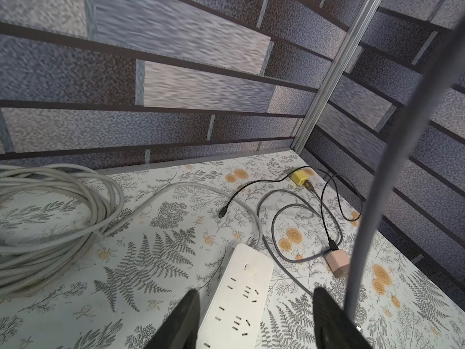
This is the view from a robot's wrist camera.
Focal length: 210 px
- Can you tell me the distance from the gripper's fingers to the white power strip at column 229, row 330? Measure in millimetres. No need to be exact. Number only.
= 215
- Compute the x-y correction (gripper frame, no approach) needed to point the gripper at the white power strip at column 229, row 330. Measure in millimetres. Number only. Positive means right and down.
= [-31, 192]
